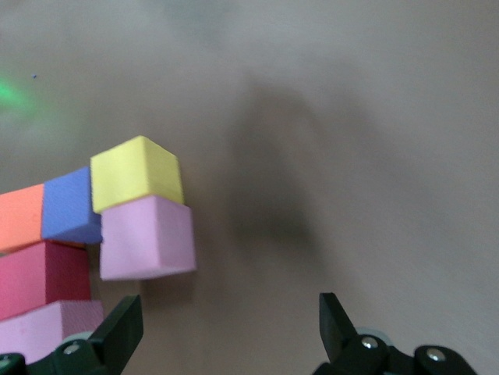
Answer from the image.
After mirroring the image horizontally, which of the two has the smaller x coordinate, the orange block at pixel (19, 205) or the yellow block at pixel (137, 168)? Answer: The yellow block
If fog creeps into the image from the top edge, which of the yellow block at pixel (137, 168) or the pale pink block at pixel (32, 333) is swallowed first? Answer: The yellow block
Cropping steadily from the right border, which object starts losing pixels first: the pale pink block at pixel (32, 333) or the yellow block at pixel (137, 168)? Answer: The yellow block
If this photo were flipped upside down, would the pale pink block at pixel (32, 333) appear below the orange block at pixel (19, 205)? Answer: No
